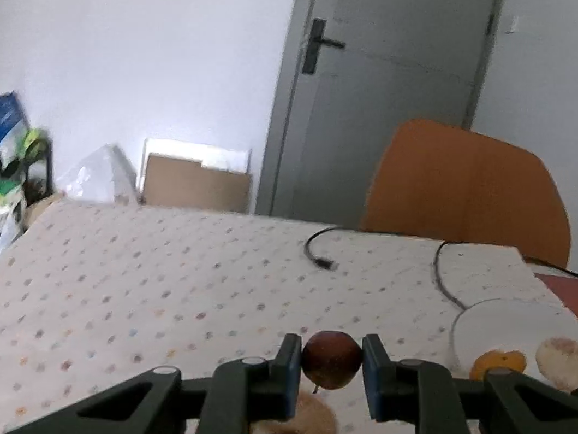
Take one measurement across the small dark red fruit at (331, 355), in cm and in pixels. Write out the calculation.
Physical size ≈ 2.1 cm
Opposite edges: (329, 330), (334, 390)
Size in pixels = sqrt((334 - 329)^2 + (390 - 330)^2) = 60 px
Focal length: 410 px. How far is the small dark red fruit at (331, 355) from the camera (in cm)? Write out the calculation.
Depth = focal length * physical size / size in pixels = 410 * 2.1 / 60 = 14.3 cm
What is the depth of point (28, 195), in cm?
130.1
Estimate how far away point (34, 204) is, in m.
1.316
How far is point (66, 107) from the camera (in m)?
1.359
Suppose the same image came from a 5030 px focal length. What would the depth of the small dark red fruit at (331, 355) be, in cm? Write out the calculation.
Depth = focal length * physical size / size in pixels = 5030 * 2.1 / 60 = 176.1 cm
